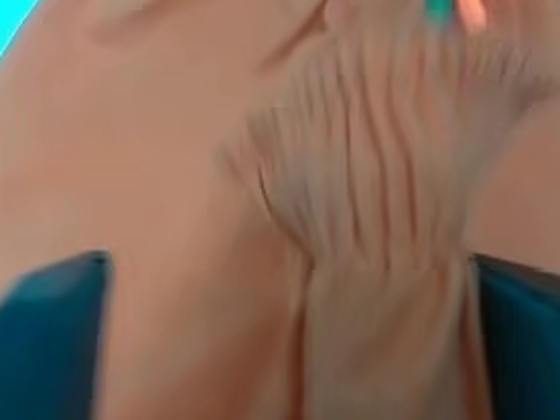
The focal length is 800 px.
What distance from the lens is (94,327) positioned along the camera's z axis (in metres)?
0.08

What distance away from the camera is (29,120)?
0.23 meters

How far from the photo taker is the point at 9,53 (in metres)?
0.24

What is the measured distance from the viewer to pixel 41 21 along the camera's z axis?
0.807 feet

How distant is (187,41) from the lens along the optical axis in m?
0.24

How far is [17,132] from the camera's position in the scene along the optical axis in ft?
0.76

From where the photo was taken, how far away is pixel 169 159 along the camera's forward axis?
22.7cm

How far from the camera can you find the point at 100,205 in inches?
8.76

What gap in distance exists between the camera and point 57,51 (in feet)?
0.79
